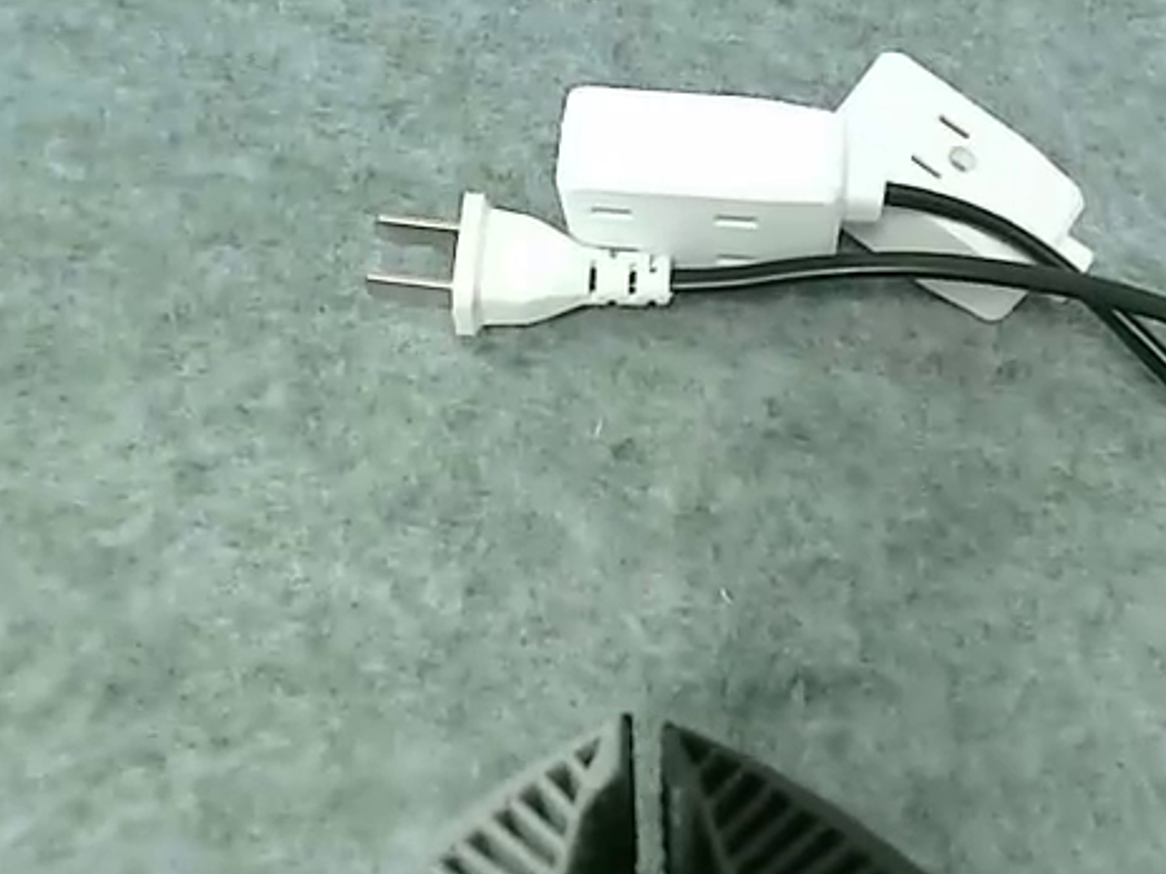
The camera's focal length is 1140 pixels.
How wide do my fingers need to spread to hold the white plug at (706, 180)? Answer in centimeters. about 2.3 cm
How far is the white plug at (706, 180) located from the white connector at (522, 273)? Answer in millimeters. about 29 mm
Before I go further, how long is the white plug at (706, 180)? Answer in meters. about 0.049 m
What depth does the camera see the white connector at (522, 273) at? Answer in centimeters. about 16.4 cm
